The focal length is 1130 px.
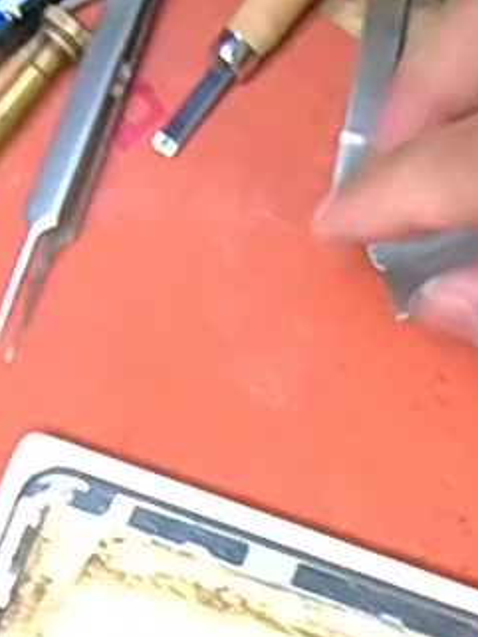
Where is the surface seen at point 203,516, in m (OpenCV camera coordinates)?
(-0.007, 0.042, 0.234)

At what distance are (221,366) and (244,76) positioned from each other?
0.069 meters

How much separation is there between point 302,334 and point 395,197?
48 mm

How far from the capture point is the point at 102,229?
0.263m

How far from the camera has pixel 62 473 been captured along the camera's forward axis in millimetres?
238

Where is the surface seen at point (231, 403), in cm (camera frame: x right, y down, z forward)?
(-0.2, 1.9, 24.9)

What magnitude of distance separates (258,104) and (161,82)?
0.023 m

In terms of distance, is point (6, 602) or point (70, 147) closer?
point (6, 602)

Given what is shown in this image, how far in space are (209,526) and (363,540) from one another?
1.34 inches

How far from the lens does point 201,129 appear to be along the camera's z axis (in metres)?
0.269

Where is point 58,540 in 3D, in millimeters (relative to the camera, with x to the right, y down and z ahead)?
(-39, 48, 237)

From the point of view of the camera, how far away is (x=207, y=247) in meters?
0.261

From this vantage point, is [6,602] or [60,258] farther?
[60,258]

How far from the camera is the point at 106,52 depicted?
10.40 inches

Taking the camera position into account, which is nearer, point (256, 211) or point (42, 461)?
point (42, 461)

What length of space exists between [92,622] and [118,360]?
59 mm

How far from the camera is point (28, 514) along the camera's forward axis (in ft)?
0.773

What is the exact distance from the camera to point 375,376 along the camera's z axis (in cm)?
25.0

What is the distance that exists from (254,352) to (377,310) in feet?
0.095

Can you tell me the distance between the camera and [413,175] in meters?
0.214

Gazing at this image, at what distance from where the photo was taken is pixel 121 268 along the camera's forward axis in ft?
0.853
